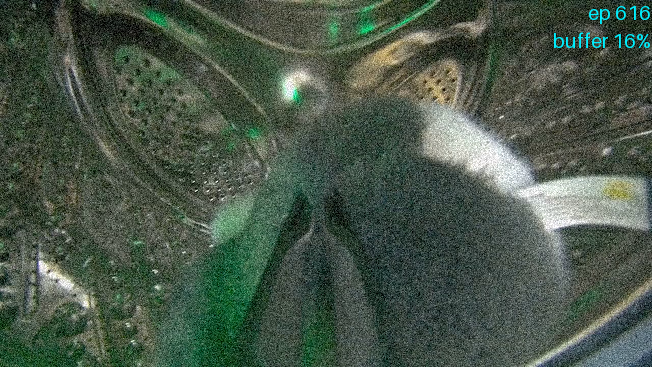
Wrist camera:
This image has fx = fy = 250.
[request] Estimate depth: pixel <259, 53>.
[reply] Roughly 0.300m from the viewpoint.
